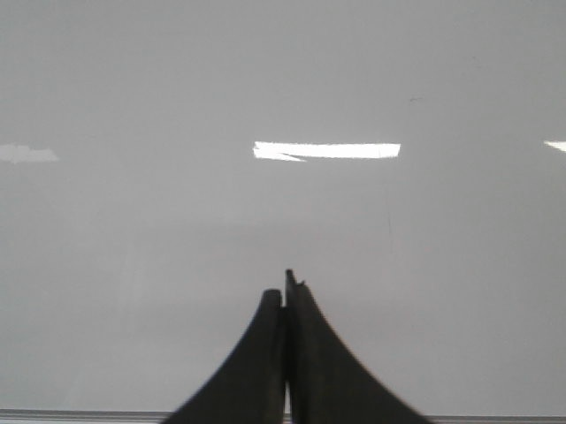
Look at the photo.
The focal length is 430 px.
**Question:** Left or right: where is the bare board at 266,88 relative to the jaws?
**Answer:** For the bare board at 266,88, it's left.

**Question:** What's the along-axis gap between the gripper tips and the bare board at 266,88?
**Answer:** Approx. 245 millimetres.

